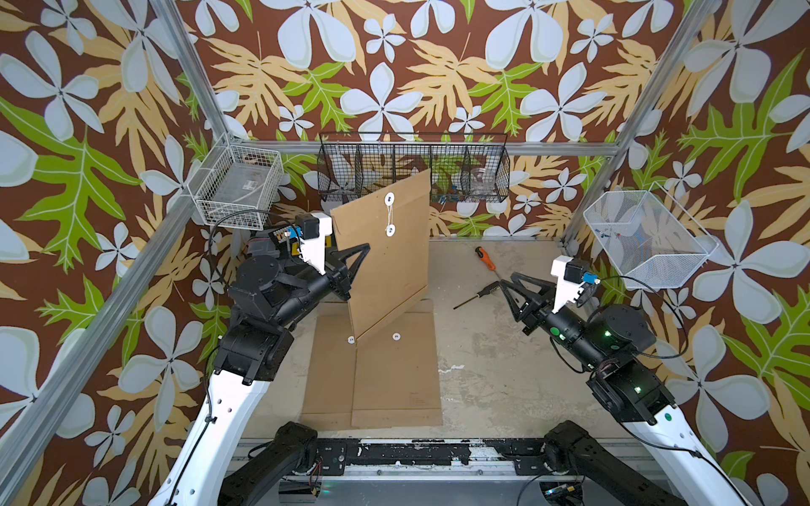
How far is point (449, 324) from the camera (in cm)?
101.0
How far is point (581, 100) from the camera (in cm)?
85.9
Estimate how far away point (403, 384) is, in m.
0.87
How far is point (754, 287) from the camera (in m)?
0.58
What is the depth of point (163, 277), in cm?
69.6
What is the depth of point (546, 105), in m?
0.86
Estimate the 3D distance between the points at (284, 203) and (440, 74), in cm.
67.8
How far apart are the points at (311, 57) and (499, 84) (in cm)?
49.1
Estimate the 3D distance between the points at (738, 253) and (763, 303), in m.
0.11
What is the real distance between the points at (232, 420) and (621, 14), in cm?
111.0
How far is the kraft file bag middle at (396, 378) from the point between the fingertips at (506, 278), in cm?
47.0
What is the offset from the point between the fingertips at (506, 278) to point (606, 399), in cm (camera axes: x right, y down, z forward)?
10.4, 17.6, -13.3
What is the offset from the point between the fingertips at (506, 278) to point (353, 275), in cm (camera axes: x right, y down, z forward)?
-28.6, -0.6, -4.7
